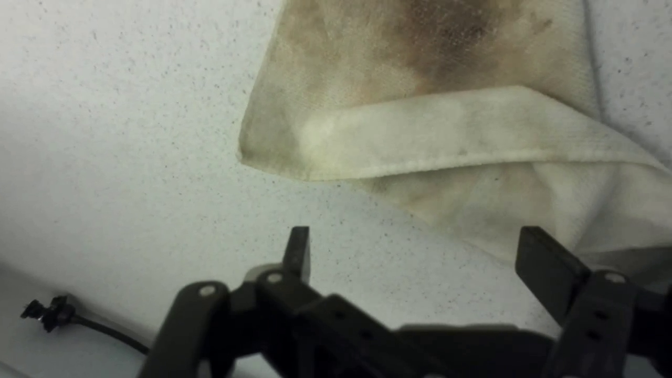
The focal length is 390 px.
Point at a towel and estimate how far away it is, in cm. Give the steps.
Location: (336, 58)
Edges: (248, 101), (629, 139)
Size in pixels = √((629 − 248)² + (139 − 101)²) = 383 px
Actual size ≈ 20.7 cm
Distance from the camera = focal length × actual size ÷ size in pixels = 390 × 20.7 ÷ 383 = 21.1 cm
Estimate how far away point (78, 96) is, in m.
0.334
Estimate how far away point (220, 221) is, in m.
0.357
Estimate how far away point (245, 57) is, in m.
0.254
